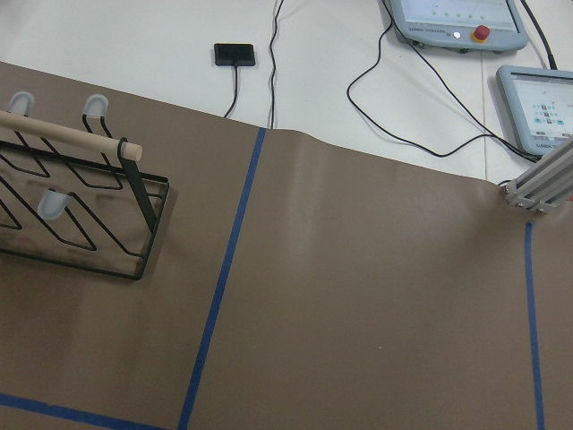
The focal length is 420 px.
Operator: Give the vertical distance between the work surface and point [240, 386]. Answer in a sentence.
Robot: Its height is 0.0cm.
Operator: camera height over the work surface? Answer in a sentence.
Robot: The camera is at 48.5cm.
